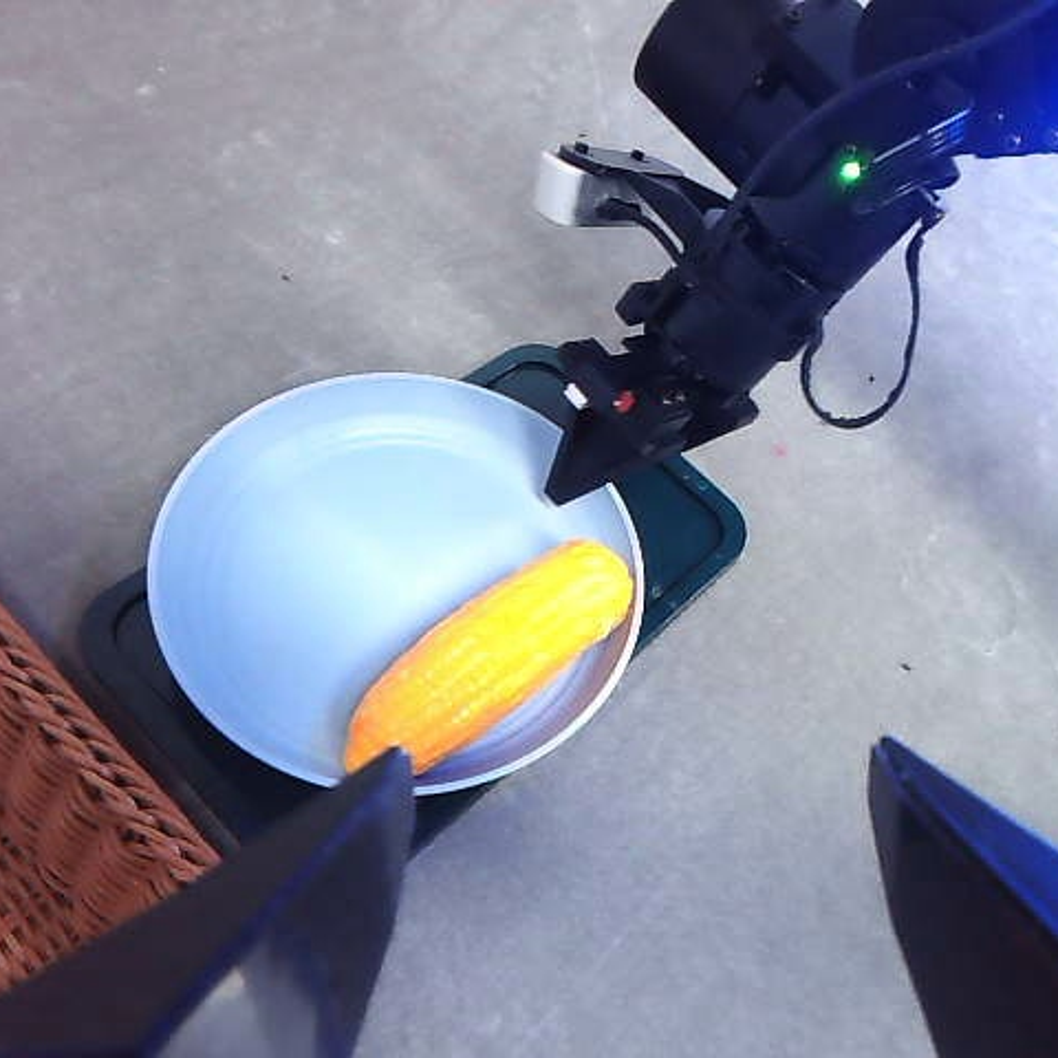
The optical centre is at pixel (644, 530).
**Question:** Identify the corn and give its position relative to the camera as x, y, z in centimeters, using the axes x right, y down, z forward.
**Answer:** (-6.0, 5.0, 39.7)

